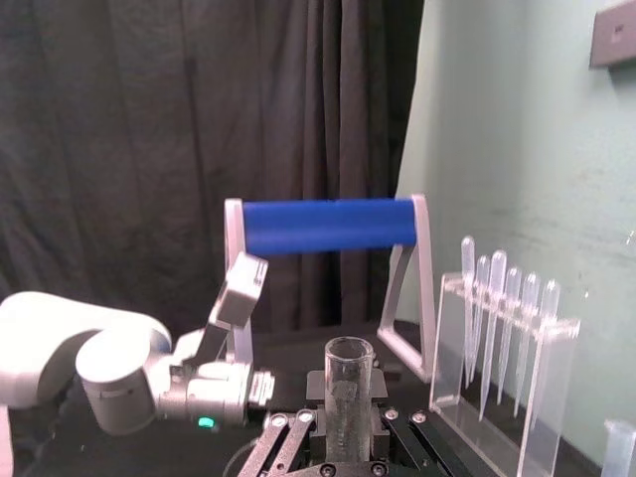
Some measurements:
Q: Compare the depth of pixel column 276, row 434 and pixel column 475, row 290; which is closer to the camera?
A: Pixel column 276, row 434.
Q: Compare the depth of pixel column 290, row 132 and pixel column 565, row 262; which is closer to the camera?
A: Pixel column 565, row 262.
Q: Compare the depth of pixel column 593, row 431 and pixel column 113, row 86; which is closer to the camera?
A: Pixel column 593, row 431.
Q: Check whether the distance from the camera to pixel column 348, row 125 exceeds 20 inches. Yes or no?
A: Yes.
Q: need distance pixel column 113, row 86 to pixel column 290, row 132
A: 19.1 inches.
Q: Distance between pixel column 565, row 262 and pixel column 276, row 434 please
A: 31.6 inches.
